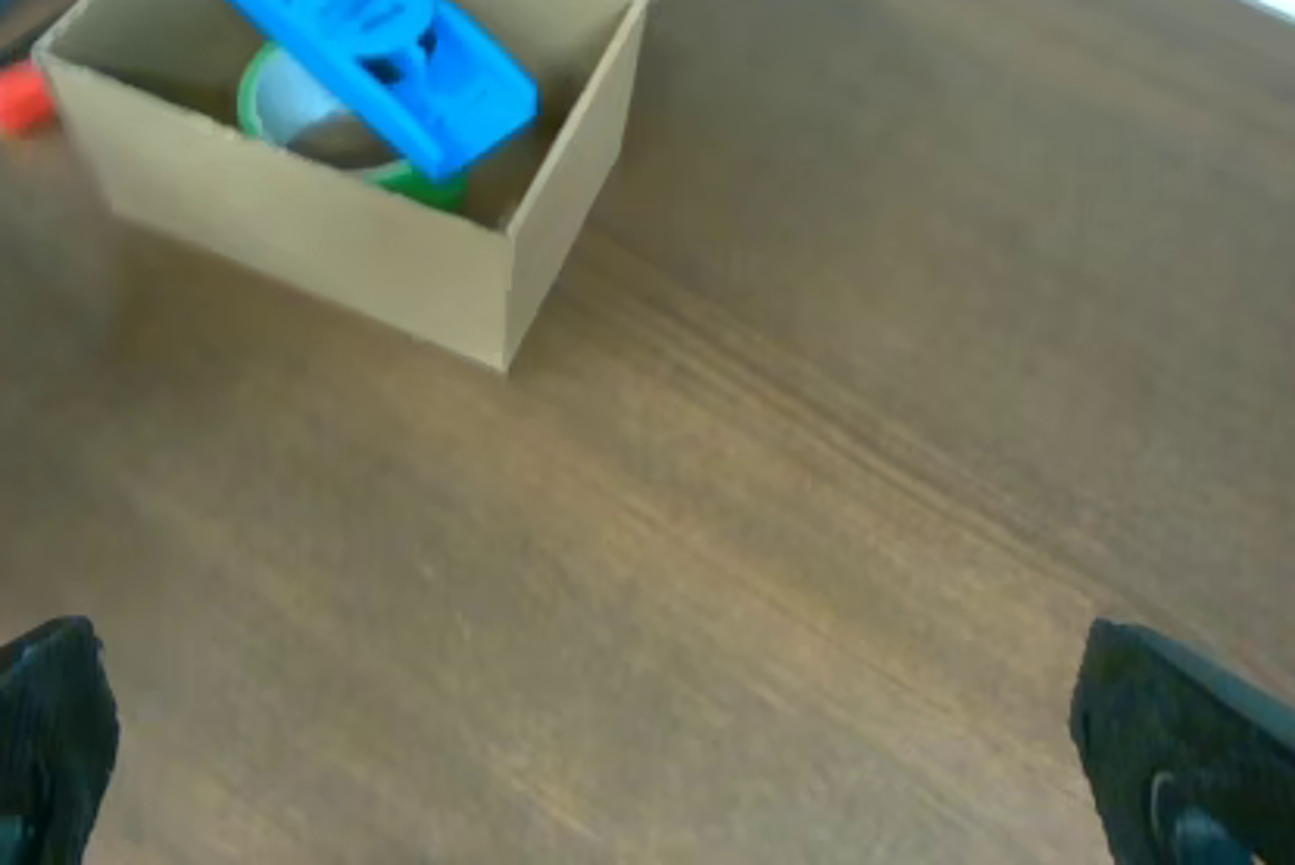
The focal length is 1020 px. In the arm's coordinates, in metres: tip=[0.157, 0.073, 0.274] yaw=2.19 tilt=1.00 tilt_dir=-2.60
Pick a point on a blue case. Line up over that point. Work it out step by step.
Blue case: pixel (338, 1)
Where the gripper would land: (509, 862)
Gap right in the image ~ -0.084 m
Gap up in the image ~ 0.285 m
Image right, in the arm's axes = (cos(yaw), sin(yaw)) = (cos(2.19), sin(2.19)) = (-0.580, 0.814)
Image up, in the arm's axes = (-sin(yaw), cos(yaw)) = (-0.814, -0.580)
Move = gap right * image right + gap up * image up = -0.084 * (-0.580, 0.814) + 0.285 * (-0.814, -0.580) = (-0.183, -0.234) m
Target = tip + move = (0.157, 0.073) + (-0.183, -0.234) = (-0.026, -0.161) m
Distance to move = sqrt((-0.183)**2 + (-0.234)**2) = 0.297 m
Lined up before moving (within 0.02 m)? 0.297 >= 0.02, so no
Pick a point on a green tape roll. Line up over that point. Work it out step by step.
Green tape roll: pixel (288, 104)
Where the gripper would land: (509, 862)
Gap right in the image ~ -0.107 m
Gap up in the image ~ 0.270 m
Image right, in the arm's axes = (cos(yaw), sin(yaw)) = (cos(2.19), sin(2.19)) = (-0.580, 0.814)
Image up, in the arm's axes = (-sin(yaw), cos(yaw)) = (-0.814, -0.580)
Move = gap right * image right + gap up * image up = -0.107 * (-0.580, 0.814) + 0.270 * (-0.814, -0.580) = (-0.158, -0.244) m
Target = tip + move = (0.157, 0.073) + (-0.158, -0.244) = (-0.001, -0.171) m
Distance to move = sqrt((-0.158)**2 + (-0.244)**2) = 0.291 m
Lined up before moving (within 0.02 m)? 0.291 >= 0.02, so no
